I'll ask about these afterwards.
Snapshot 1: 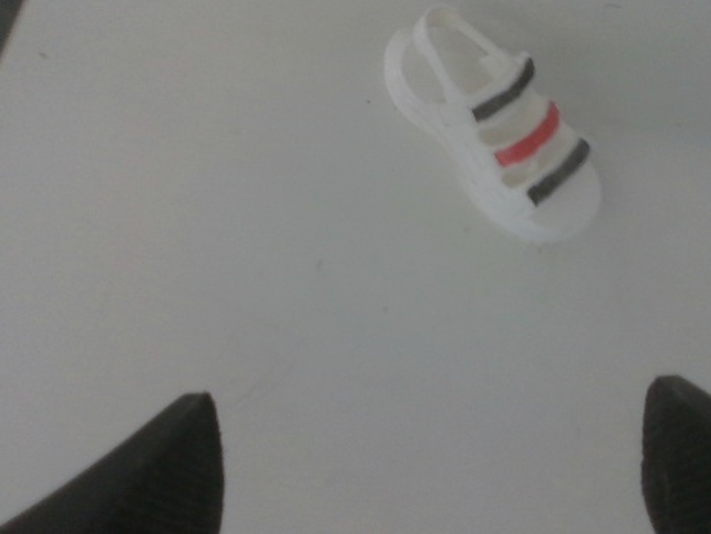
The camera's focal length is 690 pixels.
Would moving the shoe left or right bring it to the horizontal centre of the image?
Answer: left
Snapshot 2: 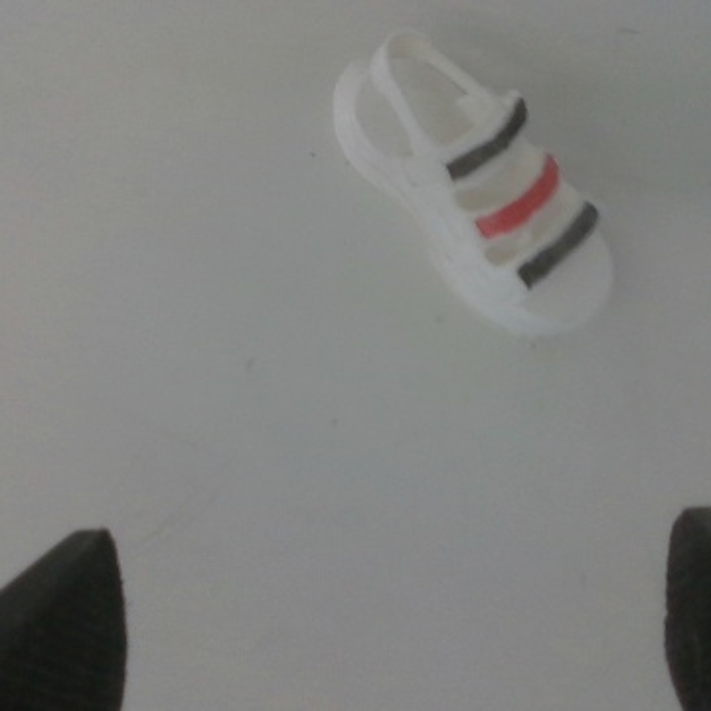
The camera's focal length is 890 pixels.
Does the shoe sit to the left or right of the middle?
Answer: right
